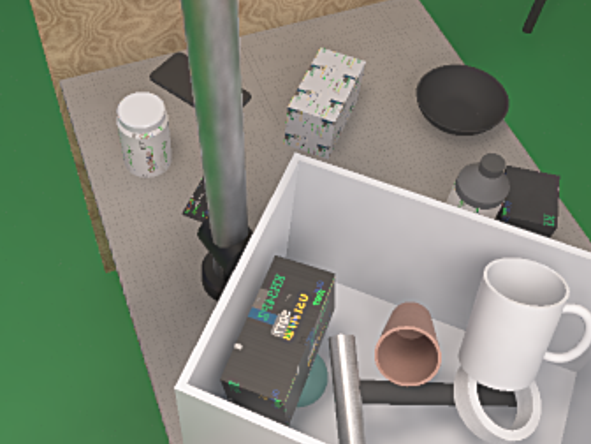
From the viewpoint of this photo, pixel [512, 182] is 106.2 cm away.
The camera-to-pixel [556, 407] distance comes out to 90.5 cm.
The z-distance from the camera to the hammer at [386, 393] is 74.7 cm.
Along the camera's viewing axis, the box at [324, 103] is 104.9 cm out.
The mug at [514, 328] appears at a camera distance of 73.1 cm.
